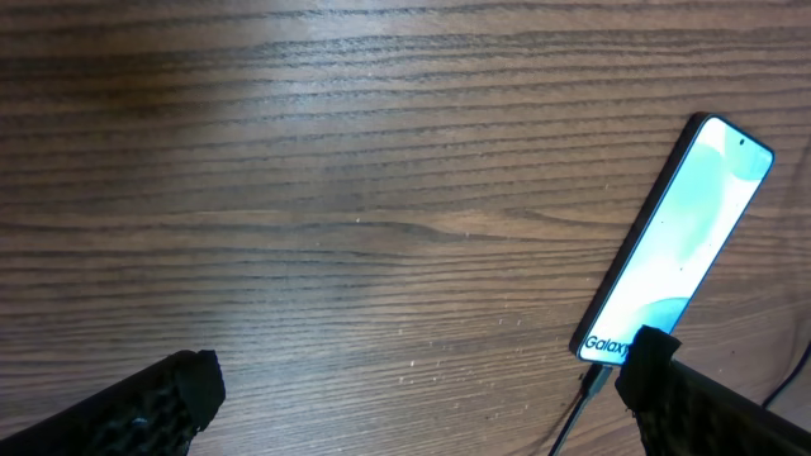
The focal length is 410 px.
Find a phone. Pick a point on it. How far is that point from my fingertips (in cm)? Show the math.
Where the fingertips would meet: at (402, 375), depth ~ 9.5 cm
Phone: at (719, 162), depth ~ 22.9 cm
Forward = object depth - fingertip depth = 22.9 - 9.5 = 13.4 cm
Right of the fingertips ~ 17.7 cm
Down from the fingertips ~ -7.1 cm
Straight-line distance = sqrt(forward**2 + right**2 + down**2) = sqrt(13.4**2 + 17.7**2 + (-7.1)**2) = 23.3 cm
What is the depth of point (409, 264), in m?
0.19
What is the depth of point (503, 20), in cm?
16.5
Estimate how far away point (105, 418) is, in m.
0.06
